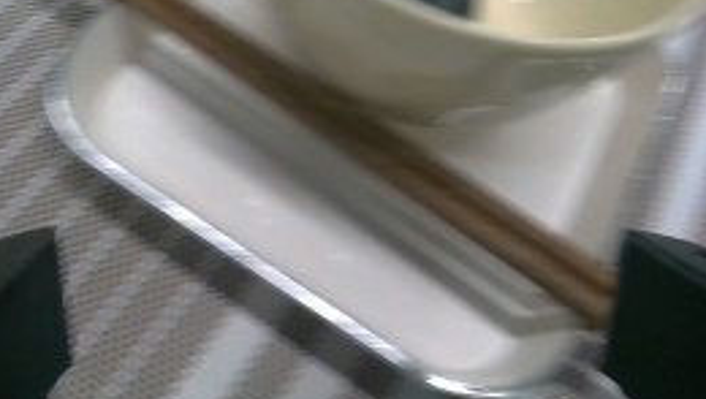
Input: How distant is the point at <414, 329> from the white rectangular tray near <251, 199>?
Output: Just about 2.2 inches.
Input: The point at <414, 329> or the point at <74, 367>: which one is nearer the camera?
Output: The point at <74, 367>, I think.
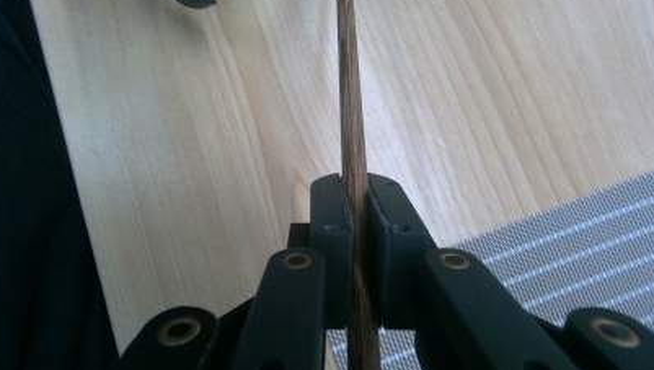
Input: How distant is the point at <5, 318> from the stick near <348, 111>?
Output: Just about 7.6 inches.
Input: The stick near <348, 111> or the point at <5, 318>: which one is nearer the camera?
Output: The stick near <348, 111>, I think.
